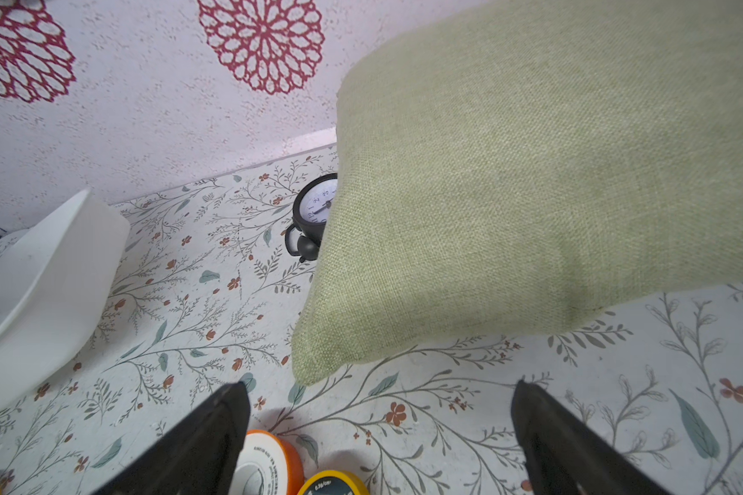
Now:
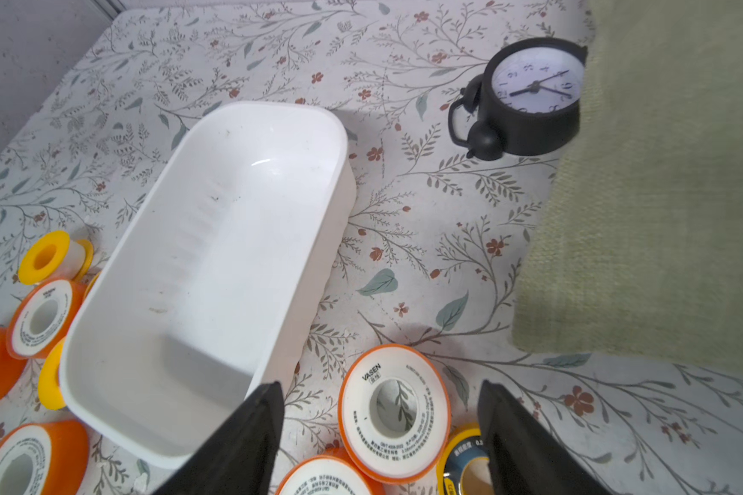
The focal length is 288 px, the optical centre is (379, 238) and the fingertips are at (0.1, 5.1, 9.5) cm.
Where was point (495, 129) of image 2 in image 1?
[311, 238]
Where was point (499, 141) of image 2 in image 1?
[316, 245]
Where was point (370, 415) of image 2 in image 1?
out of view
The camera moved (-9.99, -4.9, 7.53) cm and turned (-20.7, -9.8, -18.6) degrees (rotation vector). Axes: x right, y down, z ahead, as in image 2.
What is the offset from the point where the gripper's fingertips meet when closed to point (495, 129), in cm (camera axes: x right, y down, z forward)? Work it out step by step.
Match in image 1: (311, 238)
Lens distortion: small
Without the rotation = (311, 238) rotated by (20.7, 9.8, 18.6) degrees = (379, 117)
Shift in x = 379 − 495 = -116 px
Pixels from centre = 379 − 379 = 0 px
Depth = (focal length × move right − pixels from centre × move ahead) ÷ shift = (288 × (-9.99) − 0 × 7.53) ÷ (-116) = (-2877.12 − 0) ÷ (-116) = -2877.12 ÷ (-116) = 24.8 cm
Right of the camera ≈ 10.0 cm
Down from the camera ≈ -8.8 cm
From the fingertips = (right, down, depth) − fingertips = (10.0, -8.8, 24.8) − (0.1, 5.1, 9.5) = (9.9, -13.9, 15.3) cm
Would closing now pinch that exact spot? no
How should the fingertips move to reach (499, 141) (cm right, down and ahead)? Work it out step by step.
Match in image 1: (316, 245)
Lens distortion: small
Without the rotation = (316, 245) rotated by (20.7, 9.8, 18.6) degrees = (382, 126)
Shift in x = 382 − 499 = -117 px
Pixels from centre = 382 − 379 = 3 px
Depth = (focal length × move right − pixels from centre × move ahead) ÷ shift = (288 × (-9.99) − 3 × 7.53) ÷ (-117) = (-2877.12 − 22.59) ÷ (-117) = -2899.71 ÷ (-117) = 24.8 cm
Right of the camera ≈ 10.4 cm
Down from the camera ≈ -7.8 cm
From the fingertips = (right, down, depth) − fingertips = (10.4, -7.8, 24.8) − (0.1, 5.1, 9.5) = (10.3, -12.9, 15.3) cm
Would closing now pinch that exact spot? no
